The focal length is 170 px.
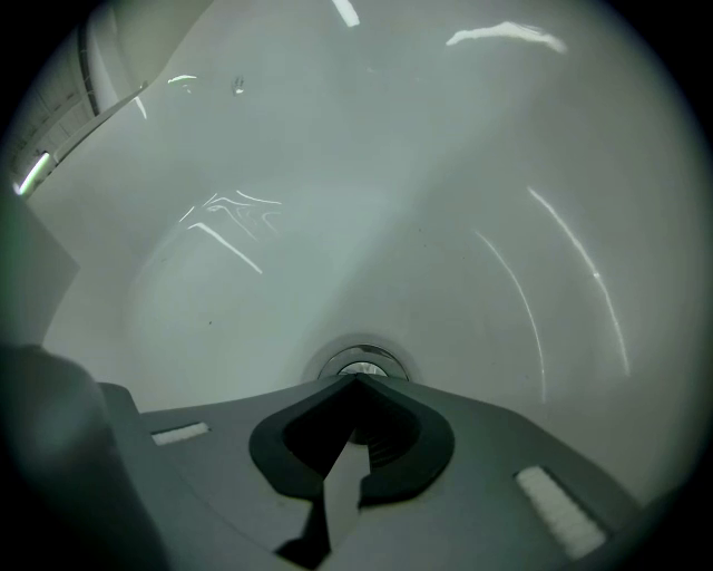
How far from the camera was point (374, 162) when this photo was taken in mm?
162

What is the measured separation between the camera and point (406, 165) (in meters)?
0.151

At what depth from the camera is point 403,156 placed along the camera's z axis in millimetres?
148

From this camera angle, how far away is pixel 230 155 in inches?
9.17
